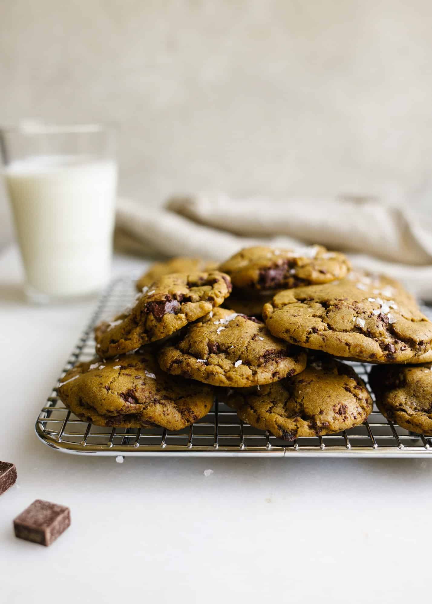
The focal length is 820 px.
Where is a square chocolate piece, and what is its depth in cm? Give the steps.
Pixel: (41, 522)
Endpoints: (14, 530), (69, 515)
Span in pixels = √((69 − 14)² + (530 − 515)²) = 57 px
Physical span ≈ 2.6 cm
Depth = focal length × physical span / span in pixels = 820 × 2.6 / 57 = 37.4 cm
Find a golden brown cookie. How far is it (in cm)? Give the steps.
Pixel: (133, 394)
Endpoints: (60, 386), (211, 403)
Span in pixels = √((211 − 60)² + (403 − 386)²) = 152 px
Physical span ≈ 7.8 cm
Depth = focal length × physical span / span in pixels = 820 × 7.8 / 152 = 42.1 cm
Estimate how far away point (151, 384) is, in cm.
42.3
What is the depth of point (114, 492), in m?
0.406
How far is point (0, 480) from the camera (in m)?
0.397
